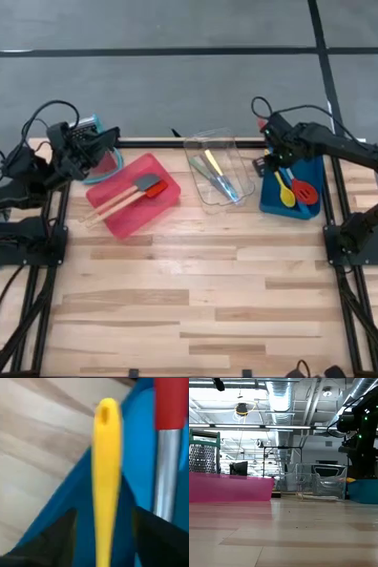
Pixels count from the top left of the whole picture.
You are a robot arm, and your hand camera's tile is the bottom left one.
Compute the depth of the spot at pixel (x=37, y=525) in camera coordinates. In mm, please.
184 mm.
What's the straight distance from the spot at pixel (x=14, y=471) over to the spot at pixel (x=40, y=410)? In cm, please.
6.2 cm.
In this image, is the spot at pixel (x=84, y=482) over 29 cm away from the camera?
No.
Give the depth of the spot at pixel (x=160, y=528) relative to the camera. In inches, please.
3.1 in.
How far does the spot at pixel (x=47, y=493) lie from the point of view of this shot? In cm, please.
19.6 cm.
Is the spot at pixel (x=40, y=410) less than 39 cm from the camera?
Yes.
